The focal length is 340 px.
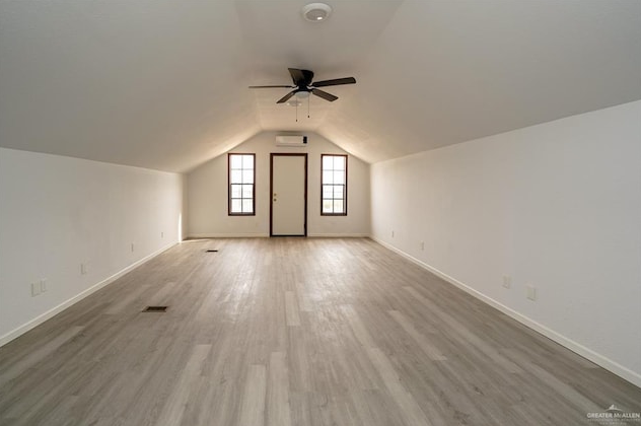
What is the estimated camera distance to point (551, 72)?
242 cm

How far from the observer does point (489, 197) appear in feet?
12.7

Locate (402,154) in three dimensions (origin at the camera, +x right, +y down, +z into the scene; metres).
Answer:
(1.53, -1.09, 6.45)

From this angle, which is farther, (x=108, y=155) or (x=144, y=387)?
(x=108, y=155)

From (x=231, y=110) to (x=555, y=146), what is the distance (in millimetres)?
4158

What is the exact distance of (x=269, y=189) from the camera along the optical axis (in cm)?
874

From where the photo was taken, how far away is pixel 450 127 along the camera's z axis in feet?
13.6

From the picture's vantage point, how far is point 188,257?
246 inches

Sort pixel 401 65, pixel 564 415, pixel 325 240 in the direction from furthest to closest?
pixel 325 240 > pixel 401 65 > pixel 564 415

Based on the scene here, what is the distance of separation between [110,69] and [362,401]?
2862 millimetres

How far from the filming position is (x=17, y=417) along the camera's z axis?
74.0 inches

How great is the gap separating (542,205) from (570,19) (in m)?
1.61

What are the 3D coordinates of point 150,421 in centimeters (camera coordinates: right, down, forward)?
(-93, 114, 188)

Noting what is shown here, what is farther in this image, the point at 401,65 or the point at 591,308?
the point at 401,65

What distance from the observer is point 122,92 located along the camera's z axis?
9.56 ft

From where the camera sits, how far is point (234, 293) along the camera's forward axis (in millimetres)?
4160

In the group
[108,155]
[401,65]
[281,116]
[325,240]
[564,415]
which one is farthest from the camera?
[325,240]

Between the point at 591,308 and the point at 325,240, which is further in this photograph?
the point at 325,240

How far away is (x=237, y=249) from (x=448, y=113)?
4.95 m

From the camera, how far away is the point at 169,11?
7.71 ft

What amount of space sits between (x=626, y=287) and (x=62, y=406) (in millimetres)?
3657

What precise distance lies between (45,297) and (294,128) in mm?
6098

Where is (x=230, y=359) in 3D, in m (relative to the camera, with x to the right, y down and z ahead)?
(-0.67, 1.09, 2.57)
